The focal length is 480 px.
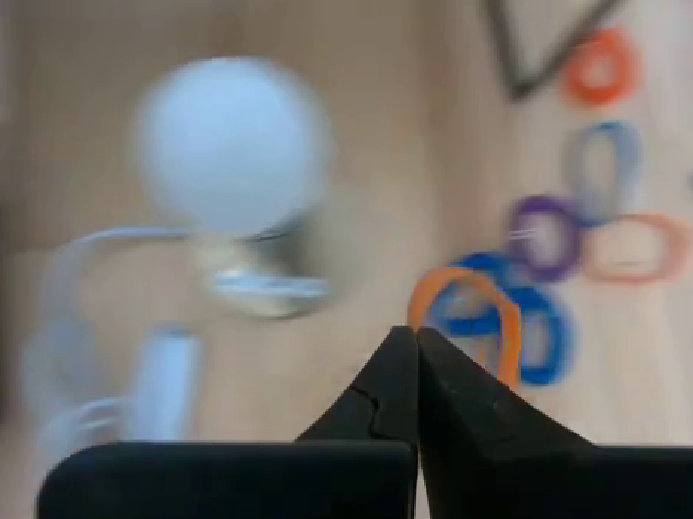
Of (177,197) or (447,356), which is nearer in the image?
(447,356)

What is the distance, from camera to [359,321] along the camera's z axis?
0.919ft

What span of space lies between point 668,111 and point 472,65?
5.41 inches

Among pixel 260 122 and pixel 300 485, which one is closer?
pixel 300 485

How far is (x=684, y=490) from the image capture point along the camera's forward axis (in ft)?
0.11

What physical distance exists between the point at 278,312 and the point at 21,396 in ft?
0.47

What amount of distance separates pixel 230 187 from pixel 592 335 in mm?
234

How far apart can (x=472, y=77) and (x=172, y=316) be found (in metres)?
0.24

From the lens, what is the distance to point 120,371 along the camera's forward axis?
27.1 cm

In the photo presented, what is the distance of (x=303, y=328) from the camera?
27.8cm

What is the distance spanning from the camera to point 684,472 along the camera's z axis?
0.03 meters

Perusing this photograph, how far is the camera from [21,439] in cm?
26.3

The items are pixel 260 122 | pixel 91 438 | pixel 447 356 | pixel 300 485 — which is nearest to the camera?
pixel 300 485

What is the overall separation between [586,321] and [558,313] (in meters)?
0.02

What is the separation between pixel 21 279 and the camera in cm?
27.9

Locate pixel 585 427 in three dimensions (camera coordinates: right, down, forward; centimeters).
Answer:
(14.0, 9.9, 27.2)

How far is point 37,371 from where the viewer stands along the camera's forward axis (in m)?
0.27

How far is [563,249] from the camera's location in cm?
29.0

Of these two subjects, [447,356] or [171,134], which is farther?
[171,134]

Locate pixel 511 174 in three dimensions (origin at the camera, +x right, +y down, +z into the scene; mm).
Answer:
(105, -54, 300)

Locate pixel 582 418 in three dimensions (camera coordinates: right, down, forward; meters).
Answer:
(0.139, 0.094, 0.273)

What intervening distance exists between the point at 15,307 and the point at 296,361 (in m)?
0.16

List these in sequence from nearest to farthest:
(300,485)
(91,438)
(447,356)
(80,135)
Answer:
(300,485) < (447,356) < (91,438) < (80,135)
